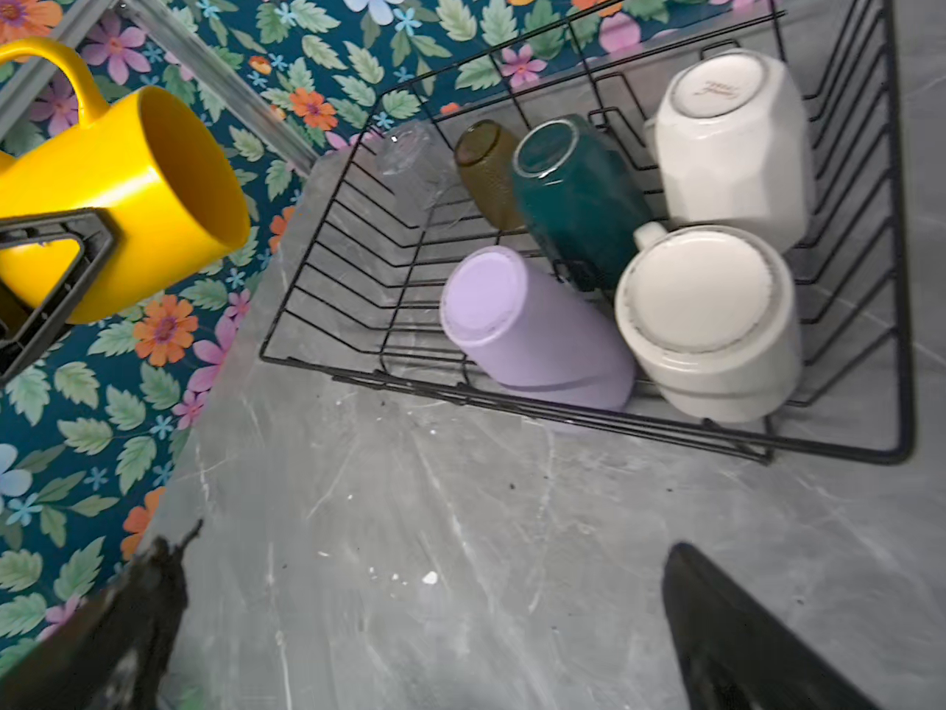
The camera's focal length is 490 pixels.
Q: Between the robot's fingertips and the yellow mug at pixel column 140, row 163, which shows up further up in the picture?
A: The yellow mug at pixel column 140, row 163
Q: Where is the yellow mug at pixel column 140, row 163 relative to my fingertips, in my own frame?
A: Left by 11.3 centimeters, up by 3.7 centimeters, forward by 14.5 centimeters
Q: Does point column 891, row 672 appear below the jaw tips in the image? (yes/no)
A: Yes
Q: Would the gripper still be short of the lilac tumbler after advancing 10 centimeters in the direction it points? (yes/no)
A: Yes
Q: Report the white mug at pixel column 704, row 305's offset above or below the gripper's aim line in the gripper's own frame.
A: Down by 3.6 centimeters
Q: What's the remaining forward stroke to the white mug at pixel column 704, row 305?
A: Around 15.9 centimeters
